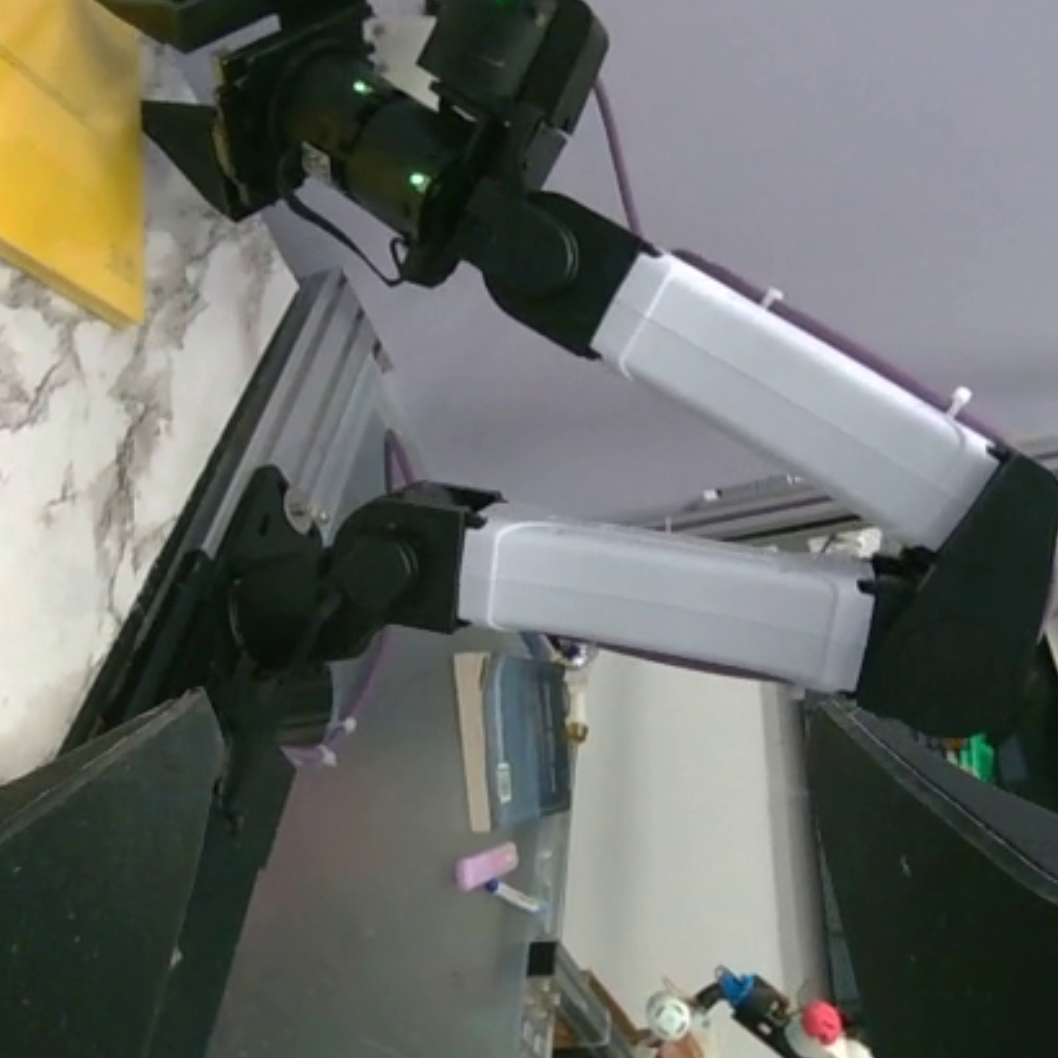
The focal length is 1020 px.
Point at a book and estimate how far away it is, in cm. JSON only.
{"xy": [509, 698], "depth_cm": 87.8}
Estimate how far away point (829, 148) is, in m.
0.64
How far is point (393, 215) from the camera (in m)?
0.46
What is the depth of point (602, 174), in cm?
66.4
